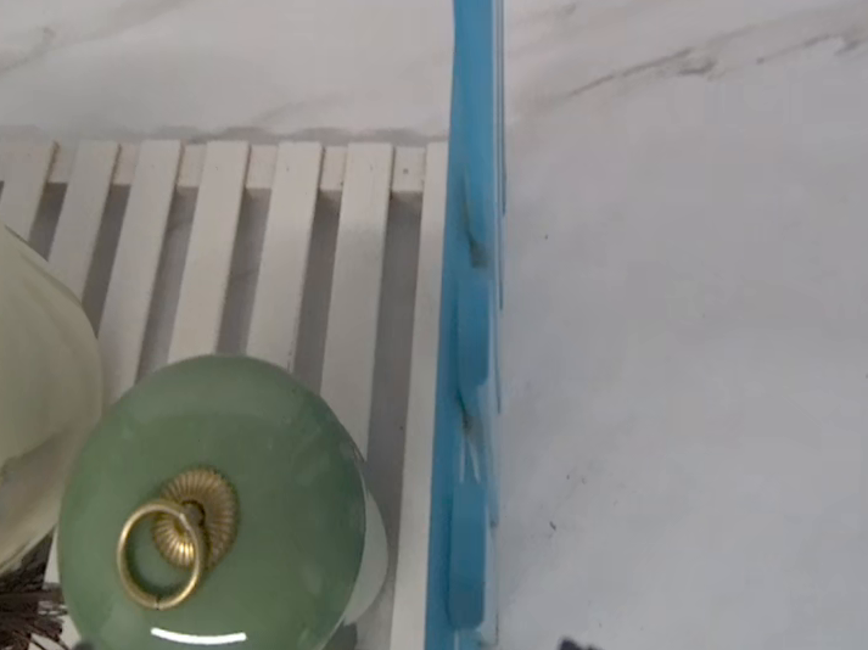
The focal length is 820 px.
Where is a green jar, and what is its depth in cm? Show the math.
Position in the image: (220, 461)
Edges: (80, 631), (346, 431)
Size in pixels = sqrt((346 - 80)**2 + (631 - 431)**2) = 333 px
Real size ~ 7.8 cm
Depth = focal length * real size / size in pixels = 820 * 7.8 / 333 = 19.2 cm
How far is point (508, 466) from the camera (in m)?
0.293
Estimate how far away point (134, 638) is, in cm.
19.2
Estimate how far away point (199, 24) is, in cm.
40.5
